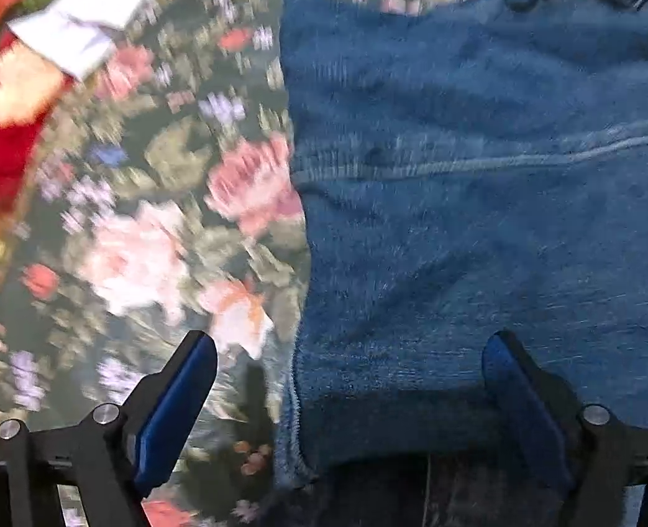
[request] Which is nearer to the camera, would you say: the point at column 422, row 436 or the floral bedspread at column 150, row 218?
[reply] the point at column 422, row 436
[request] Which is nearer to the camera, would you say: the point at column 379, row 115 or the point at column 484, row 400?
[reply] the point at column 484, row 400
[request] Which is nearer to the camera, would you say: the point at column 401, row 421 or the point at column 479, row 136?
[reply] the point at column 401, row 421
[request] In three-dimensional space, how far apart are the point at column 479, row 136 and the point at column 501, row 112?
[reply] 0.016 meters
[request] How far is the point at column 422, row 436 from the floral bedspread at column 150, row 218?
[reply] 0.151 meters
